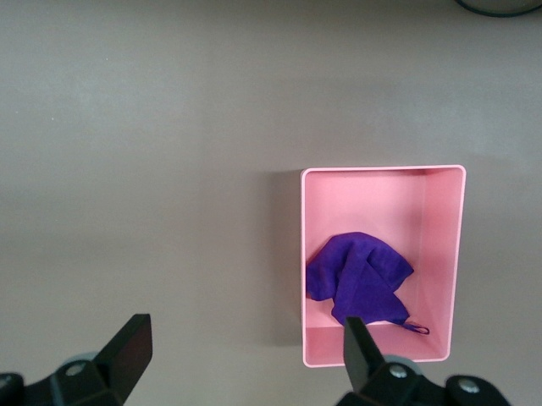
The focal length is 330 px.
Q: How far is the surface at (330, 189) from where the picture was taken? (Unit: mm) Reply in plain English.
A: Its depth is about 576 mm.
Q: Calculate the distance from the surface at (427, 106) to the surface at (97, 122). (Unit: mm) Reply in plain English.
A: I get 556 mm.
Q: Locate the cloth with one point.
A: (360, 274)
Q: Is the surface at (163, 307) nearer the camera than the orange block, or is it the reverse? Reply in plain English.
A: I'd need a view that shows the orange block, and this one doesn't.
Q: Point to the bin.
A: (383, 169)
